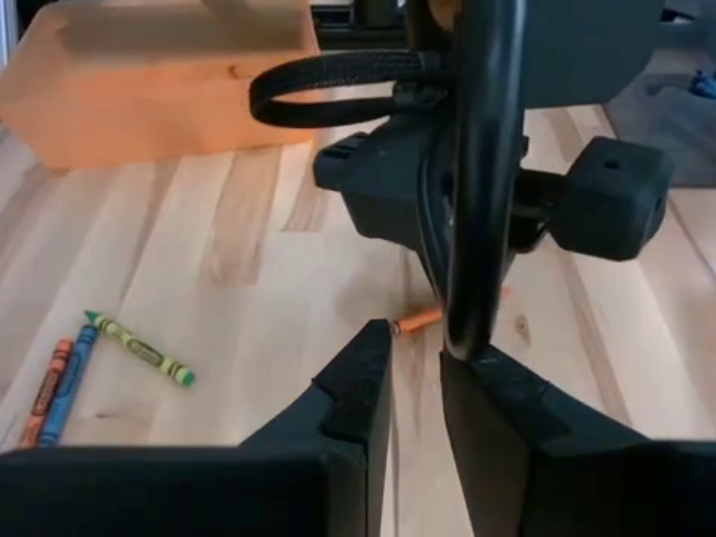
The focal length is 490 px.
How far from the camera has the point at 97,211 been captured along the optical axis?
0.382 meters

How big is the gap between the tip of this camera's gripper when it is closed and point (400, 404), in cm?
17.3

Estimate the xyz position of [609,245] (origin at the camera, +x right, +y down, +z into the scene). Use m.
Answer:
(0.109, -0.010, 0.205)

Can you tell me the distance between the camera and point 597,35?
137mm

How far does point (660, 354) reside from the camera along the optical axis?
28.4 cm

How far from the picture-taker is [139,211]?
381 mm

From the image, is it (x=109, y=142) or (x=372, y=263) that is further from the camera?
(x=109, y=142)

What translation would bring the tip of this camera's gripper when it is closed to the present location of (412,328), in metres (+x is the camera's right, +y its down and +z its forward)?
(0.019, 0.020, 0.192)

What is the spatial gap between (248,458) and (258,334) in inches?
10.83

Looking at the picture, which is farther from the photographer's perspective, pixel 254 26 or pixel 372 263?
pixel 254 26

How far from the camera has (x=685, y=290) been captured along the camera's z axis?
313 millimetres

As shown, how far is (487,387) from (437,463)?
0.635 ft

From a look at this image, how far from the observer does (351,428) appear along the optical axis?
0.203 ft

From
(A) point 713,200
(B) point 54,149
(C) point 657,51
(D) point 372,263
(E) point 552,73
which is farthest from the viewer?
(C) point 657,51

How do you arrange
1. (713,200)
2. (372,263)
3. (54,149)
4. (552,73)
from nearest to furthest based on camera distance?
1. (552,73)
2. (372,263)
3. (713,200)
4. (54,149)

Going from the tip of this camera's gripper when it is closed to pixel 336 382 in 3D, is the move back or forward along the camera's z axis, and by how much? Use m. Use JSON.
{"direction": "back", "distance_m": 0.034}

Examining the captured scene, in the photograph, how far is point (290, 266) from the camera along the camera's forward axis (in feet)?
1.113

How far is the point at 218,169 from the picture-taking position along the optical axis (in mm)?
410

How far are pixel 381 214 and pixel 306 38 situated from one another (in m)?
0.344

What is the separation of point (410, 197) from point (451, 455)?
0.468ft

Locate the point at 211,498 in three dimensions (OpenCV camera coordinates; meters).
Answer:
(-0.010, 0.017, 0.035)

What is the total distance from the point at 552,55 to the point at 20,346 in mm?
332

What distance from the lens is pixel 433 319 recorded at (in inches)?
11.97

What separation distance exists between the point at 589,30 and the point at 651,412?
21.6 centimetres

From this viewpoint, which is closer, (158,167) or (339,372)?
(339,372)

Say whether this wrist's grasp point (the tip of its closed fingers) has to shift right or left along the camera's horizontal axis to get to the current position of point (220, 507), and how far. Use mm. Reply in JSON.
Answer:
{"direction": "left", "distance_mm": 25}

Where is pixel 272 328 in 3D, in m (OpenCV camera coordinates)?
(-0.053, 0.038, 0.307)
